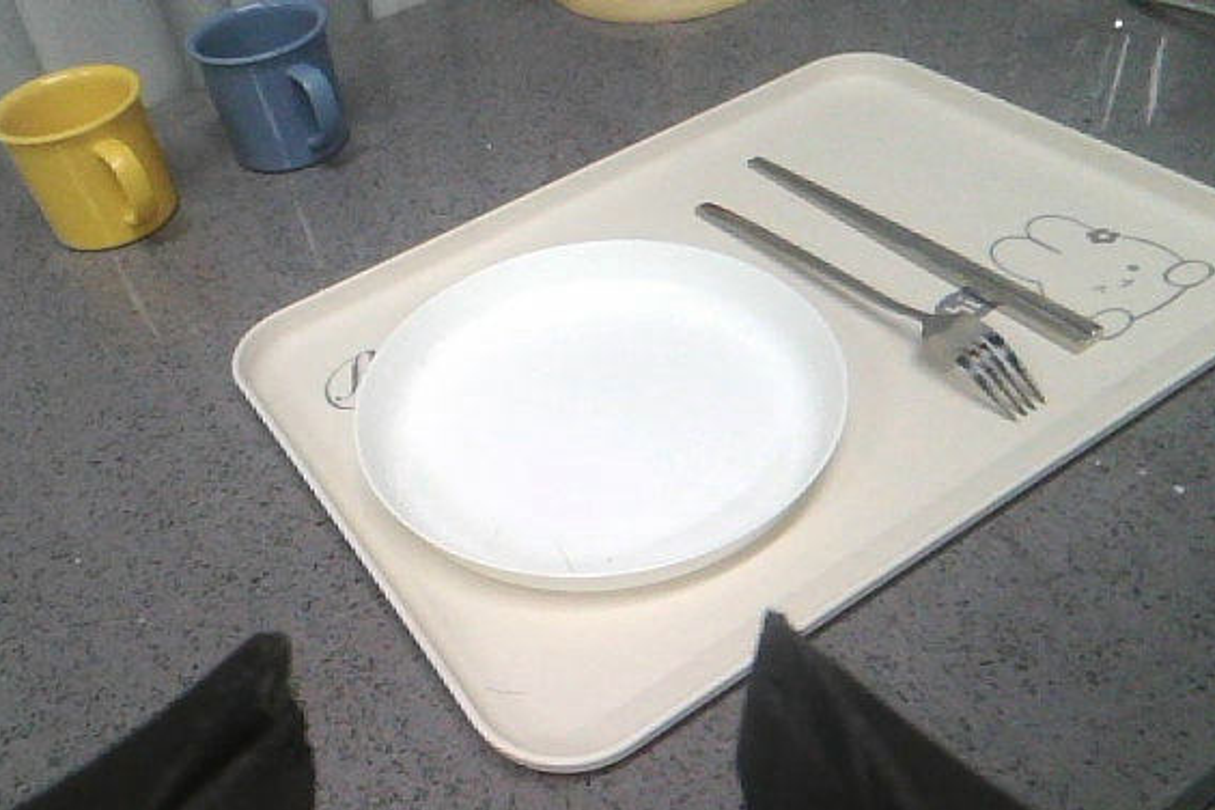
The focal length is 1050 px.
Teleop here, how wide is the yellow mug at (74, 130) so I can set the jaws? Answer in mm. 65 mm
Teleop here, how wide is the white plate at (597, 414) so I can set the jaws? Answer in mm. 180 mm
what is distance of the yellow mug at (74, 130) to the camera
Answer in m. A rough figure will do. 0.50 m
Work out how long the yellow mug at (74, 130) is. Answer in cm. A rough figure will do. 9 cm
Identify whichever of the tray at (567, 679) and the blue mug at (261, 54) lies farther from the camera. The blue mug
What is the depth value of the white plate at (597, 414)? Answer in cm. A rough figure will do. 41 cm
